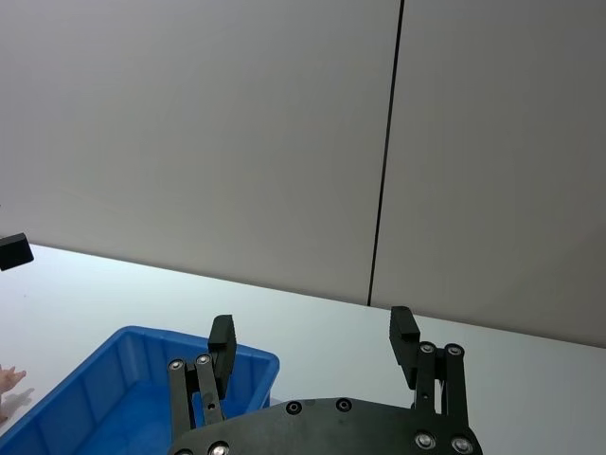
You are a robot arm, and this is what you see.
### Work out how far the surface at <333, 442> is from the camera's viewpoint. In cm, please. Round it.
approximately 10 centimetres

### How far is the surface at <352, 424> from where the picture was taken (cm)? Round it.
approximately 11 centimetres

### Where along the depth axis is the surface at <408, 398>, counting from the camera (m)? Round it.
approximately 0.41 metres

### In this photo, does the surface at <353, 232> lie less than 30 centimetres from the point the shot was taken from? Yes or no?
no

